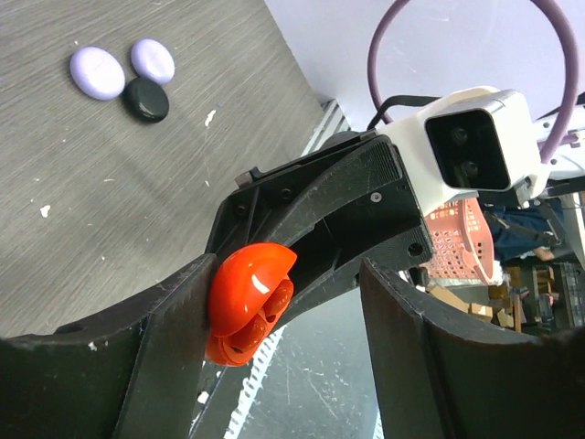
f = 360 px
Of the surface at (164, 228) and the surface at (441, 185), the more remote from the camera is the surface at (164, 228).
Looking through the camera, the surface at (569, 155) is about 12.5 inches away.
Relative to the camera, the surface at (522, 148) sits at a depth of 6.4 inches.
The range from the camera to the surface at (121, 392) is 2.6 inches.
